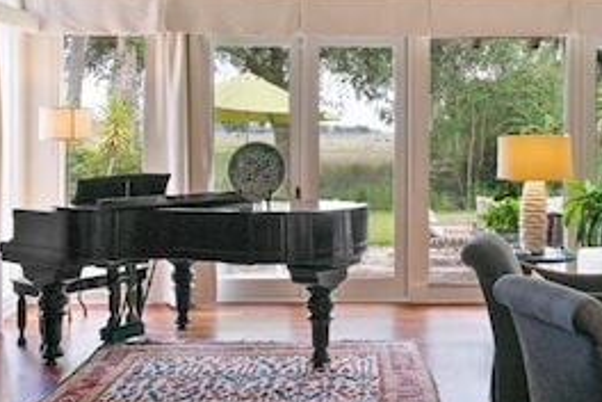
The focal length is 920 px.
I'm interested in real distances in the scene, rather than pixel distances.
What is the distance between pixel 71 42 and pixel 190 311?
2403mm

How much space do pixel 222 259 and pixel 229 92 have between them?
268 cm

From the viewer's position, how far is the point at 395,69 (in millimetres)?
7620

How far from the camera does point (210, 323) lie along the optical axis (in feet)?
22.7

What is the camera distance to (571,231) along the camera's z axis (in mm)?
7334

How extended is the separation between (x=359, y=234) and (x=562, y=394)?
7.21 ft

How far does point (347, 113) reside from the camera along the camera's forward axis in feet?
25.1

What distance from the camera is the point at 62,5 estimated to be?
7.30m

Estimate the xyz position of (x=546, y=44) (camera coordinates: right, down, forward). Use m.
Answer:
(2.06, -1.31, 7.58)

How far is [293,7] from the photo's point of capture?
730 cm

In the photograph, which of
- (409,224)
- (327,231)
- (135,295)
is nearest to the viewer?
(327,231)

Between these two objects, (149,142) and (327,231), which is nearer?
(327,231)

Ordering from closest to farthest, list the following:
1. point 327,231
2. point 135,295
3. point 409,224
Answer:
point 327,231
point 135,295
point 409,224

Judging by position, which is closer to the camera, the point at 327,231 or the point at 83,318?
the point at 327,231

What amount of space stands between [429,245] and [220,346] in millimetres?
2296

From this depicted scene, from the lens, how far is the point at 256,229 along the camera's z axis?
514 cm

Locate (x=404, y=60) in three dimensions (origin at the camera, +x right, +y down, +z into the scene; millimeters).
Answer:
(864, -1167, 7587)

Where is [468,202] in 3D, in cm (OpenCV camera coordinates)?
(140, 1, 766)

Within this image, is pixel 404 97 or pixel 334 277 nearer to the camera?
pixel 334 277

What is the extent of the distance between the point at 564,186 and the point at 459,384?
9.50 feet

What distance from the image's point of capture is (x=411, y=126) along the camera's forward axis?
24.9ft

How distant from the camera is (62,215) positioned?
543 cm

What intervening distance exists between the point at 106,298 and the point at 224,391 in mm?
2934
